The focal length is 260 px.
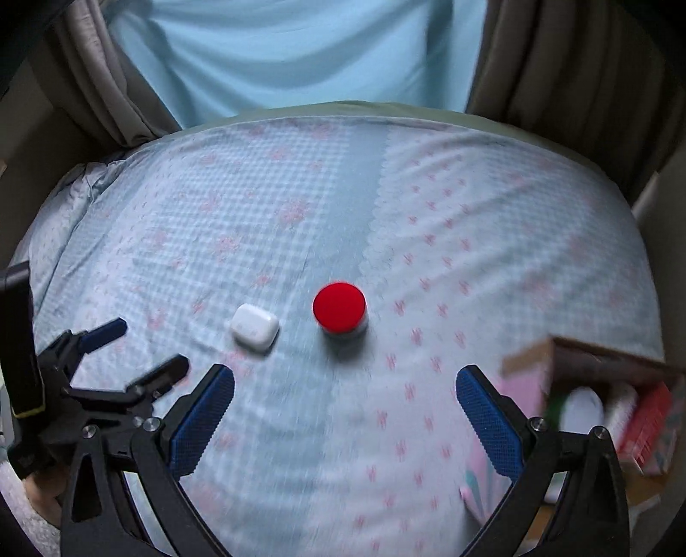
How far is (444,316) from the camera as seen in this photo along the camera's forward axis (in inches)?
10.74

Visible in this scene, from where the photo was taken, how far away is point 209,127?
52.3 cm

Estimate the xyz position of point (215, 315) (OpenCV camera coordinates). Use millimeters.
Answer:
(-165, 28, 310)

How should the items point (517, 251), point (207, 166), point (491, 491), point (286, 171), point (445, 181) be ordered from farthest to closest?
point (207, 166)
point (286, 171)
point (445, 181)
point (517, 251)
point (491, 491)

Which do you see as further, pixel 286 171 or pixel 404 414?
pixel 286 171

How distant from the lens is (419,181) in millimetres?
355

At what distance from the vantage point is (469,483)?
191mm

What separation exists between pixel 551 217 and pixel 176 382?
0.50 meters

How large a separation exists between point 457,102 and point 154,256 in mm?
838

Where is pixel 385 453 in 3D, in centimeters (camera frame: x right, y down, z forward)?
(4.2, 16.1, 22.5)

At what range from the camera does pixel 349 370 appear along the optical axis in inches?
10.51

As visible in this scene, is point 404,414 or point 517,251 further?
point 517,251

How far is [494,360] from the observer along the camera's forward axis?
0.24m

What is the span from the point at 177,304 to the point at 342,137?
0.39 m

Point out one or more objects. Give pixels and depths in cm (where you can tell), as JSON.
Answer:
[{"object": "earbud case", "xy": [254, 328], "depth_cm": 28.2}, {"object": "red-lidded jar", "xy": [341, 312], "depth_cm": 25.4}, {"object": "pink cardboard box", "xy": [595, 411]}]

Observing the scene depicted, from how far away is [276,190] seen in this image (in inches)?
15.07

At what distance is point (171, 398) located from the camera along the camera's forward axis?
26.9 cm

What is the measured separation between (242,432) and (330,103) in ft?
2.16
